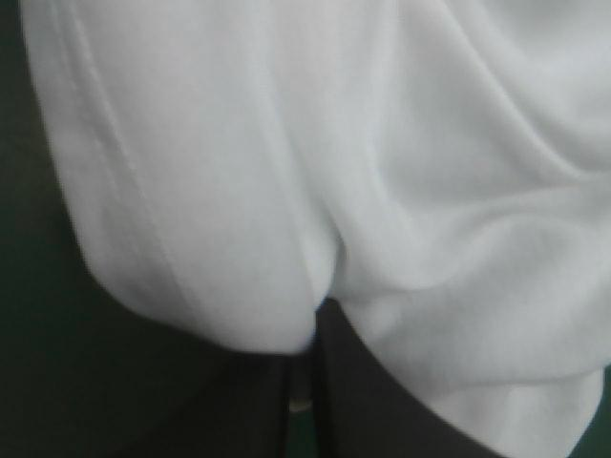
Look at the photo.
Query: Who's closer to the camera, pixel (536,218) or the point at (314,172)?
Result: The point at (314,172).
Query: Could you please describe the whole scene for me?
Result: A piece of soft white fabric with loose folds fills much of the view, seen up close and slightly blurred. Behind it is a dark green surface, and a dark shape sits near the bottom of the photo, partly against the cloth.
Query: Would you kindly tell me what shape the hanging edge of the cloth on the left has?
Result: Curved and rounded.
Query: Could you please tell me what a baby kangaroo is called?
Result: A joey.
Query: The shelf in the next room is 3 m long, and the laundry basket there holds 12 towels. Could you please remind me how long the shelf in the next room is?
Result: The shelf in the next room is 3 m long.
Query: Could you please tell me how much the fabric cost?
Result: Sorry, the photo can't show its price.
